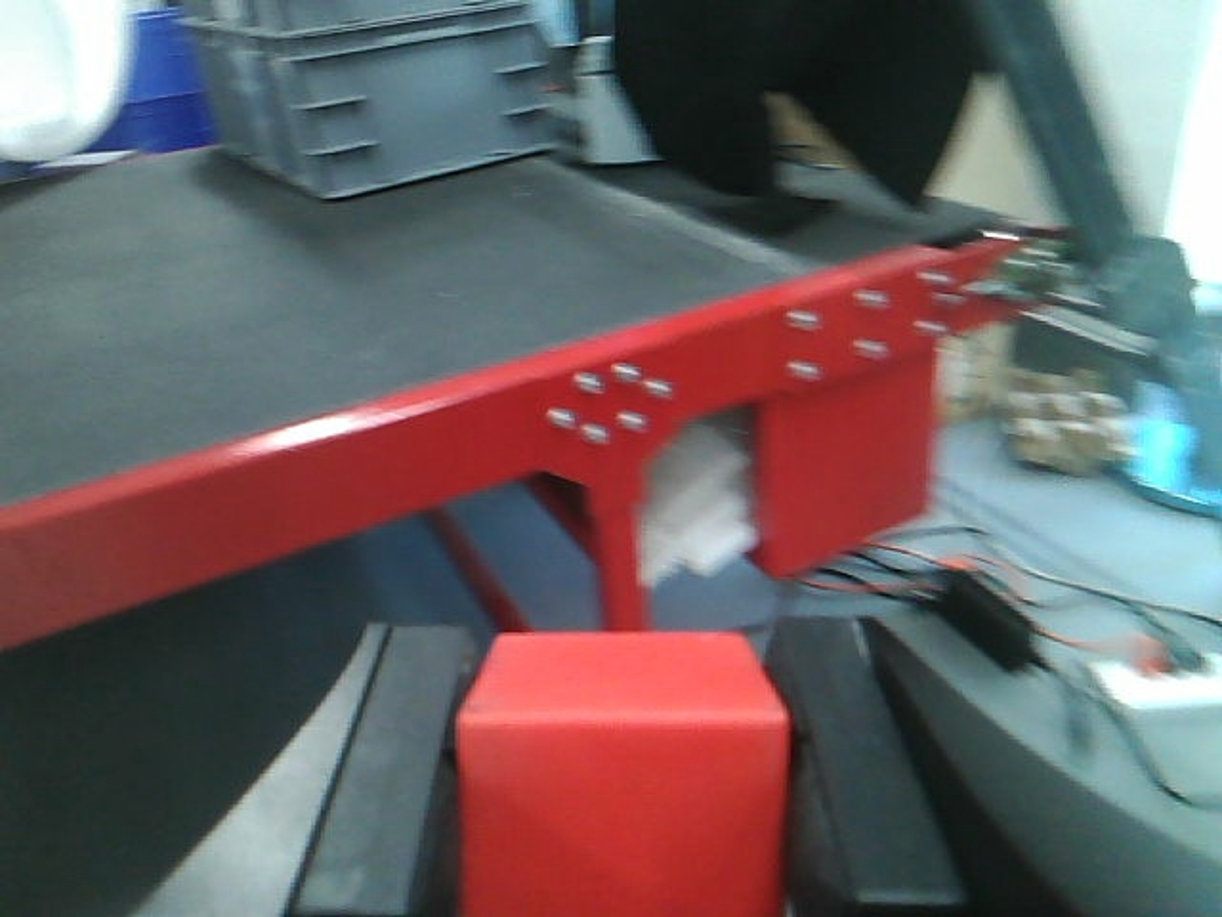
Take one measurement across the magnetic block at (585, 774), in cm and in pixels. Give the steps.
Actual size ≈ 3.3 cm
Edge pixels: (459, 774), (787, 774)
Apparent size = 787 - 459 = 328 px
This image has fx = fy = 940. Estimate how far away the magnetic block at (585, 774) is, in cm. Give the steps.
Depth = focal length × actual size / apparent size = 940 × 3.3 / 328 = 9.5 cm
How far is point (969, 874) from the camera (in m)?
0.076
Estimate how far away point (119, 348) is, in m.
0.966
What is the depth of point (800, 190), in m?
1.268
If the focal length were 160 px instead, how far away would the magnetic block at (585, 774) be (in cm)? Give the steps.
Depth = focal length × actual size / apparent size = 160 × 3.3 / 328 = 1.6 cm
